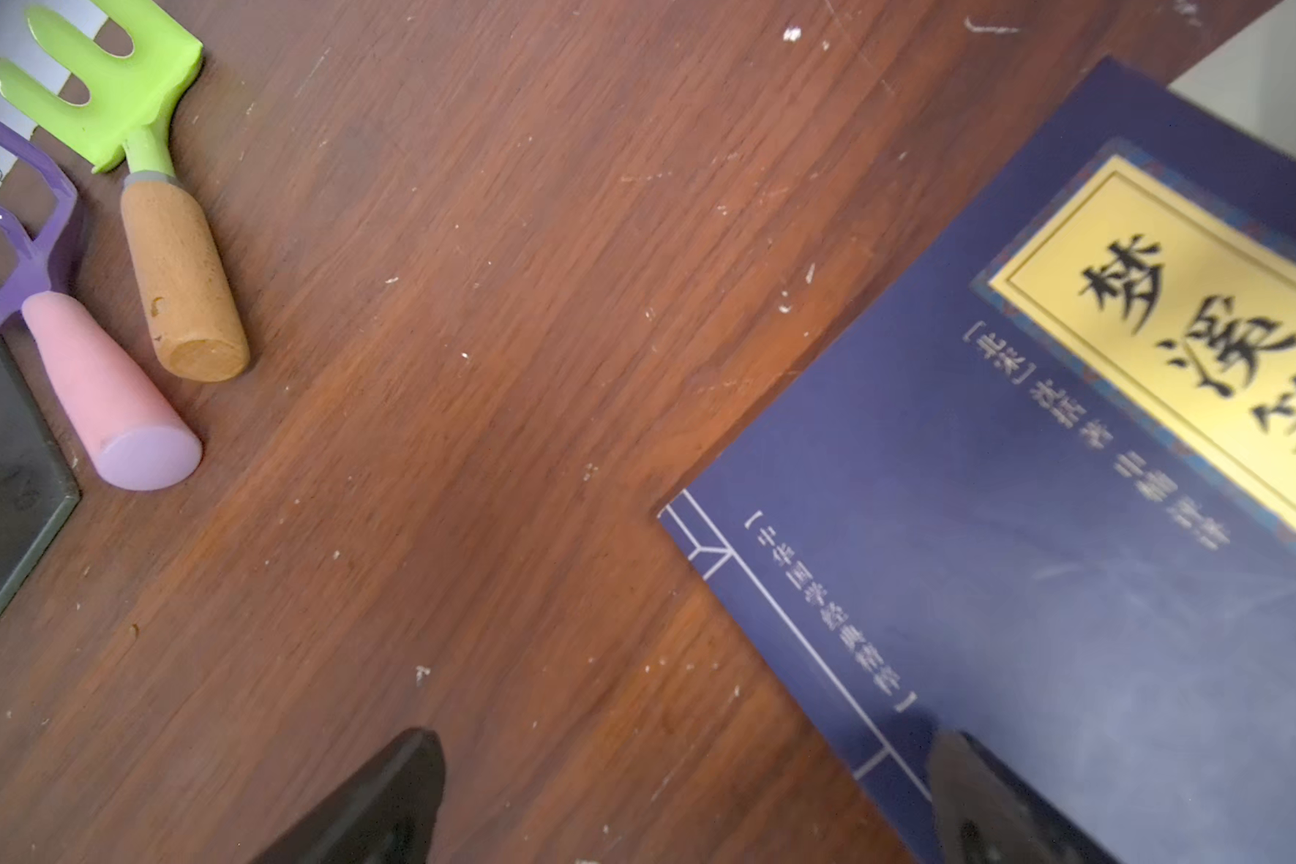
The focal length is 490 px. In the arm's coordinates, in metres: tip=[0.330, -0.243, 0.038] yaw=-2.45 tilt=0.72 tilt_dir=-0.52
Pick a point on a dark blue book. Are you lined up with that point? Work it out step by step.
Dark blue book: pixel (1039, 532)
Going straight down, the gripper lands at: (715, 702)
Offset right in the image ≈ 0.070 m
Offset up in the image ≈ 0.036 m
Image right, in the arm's axes = (cos(yaw), sin(yaw)) = (cos(-2.45), sin(-2.45)) = (-0.770, -0.638)
Image up, in the arm's axes = (-sin(yaw), cos(yaw)) = (0.638, -0.770)
Move = offset right × image right + offset up × image up = 0.070 × (-0.770, -0.638) + 0.036 × (0.638, -0.770) = (-0.031, -0.072) m
New position = tip + move = (0.330, -0.243) + (-0.031, -0.072) = (0.299, -0.315) m
Length of the move = √((-0.031)² + (-0.072)²) = 0.078 m
Lined up (within 0.02 m)? 0.078 ≥ 0.02, so no
